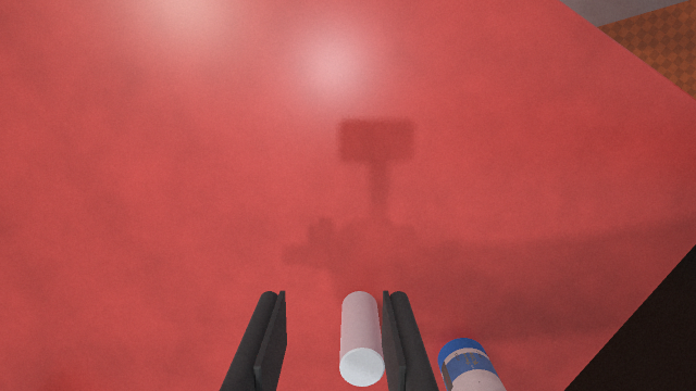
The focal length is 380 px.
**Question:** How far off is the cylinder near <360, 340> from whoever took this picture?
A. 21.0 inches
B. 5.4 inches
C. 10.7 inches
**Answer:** C

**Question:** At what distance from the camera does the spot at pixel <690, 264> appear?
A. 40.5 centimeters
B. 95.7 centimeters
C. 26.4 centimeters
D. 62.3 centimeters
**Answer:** D

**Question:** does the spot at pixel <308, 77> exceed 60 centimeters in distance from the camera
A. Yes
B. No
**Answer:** B

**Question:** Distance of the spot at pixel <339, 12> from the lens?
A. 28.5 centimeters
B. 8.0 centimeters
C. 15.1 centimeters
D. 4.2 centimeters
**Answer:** A

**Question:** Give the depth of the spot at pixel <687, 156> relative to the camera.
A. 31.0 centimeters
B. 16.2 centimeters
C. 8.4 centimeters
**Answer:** A

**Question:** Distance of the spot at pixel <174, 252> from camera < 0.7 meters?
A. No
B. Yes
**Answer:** B

